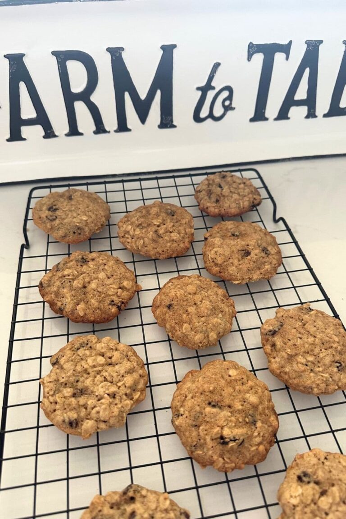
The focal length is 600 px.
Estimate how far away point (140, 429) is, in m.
0.482
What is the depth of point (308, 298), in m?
0.567
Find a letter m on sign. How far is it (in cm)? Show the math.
Position in the image: (155, 86)
Edge pixels: (122, 47), (159, 127)
Span in pixels = sqrt((159 - 122)^2 + (127 - 47)^2) = 88 px
Real span ≈ 9.2 cm
Distance from the camera = focal length * real span / span in pixels = 600 * 9.2 / 88 = 62.7 cm
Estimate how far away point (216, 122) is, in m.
0.659
